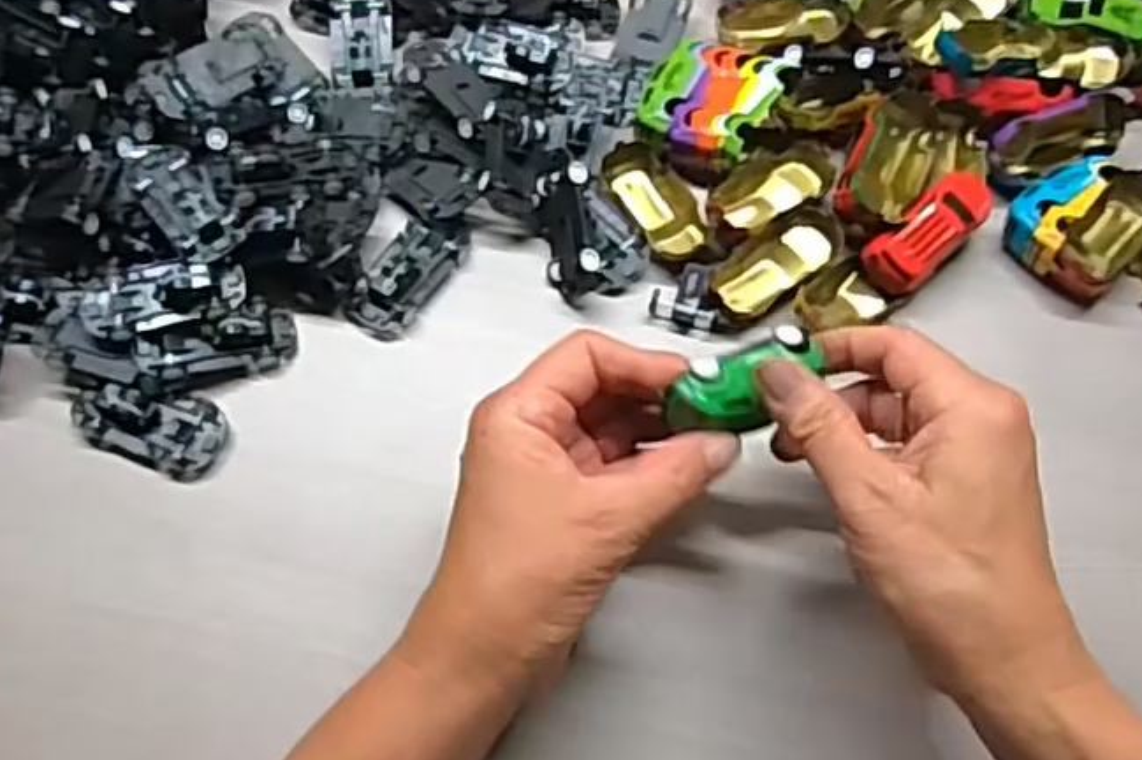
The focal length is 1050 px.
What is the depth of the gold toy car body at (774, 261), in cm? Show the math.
Edge pixels: (715, 306), (832, 224)
Real span: about 6.4 cm
Span in the image = sqrt((832 - 715)^2 + (306 - 224)^2) = 143 px
Depth = focal length * real span / span in the image = 1050 * 6.4 / 143 = 47.0 cm
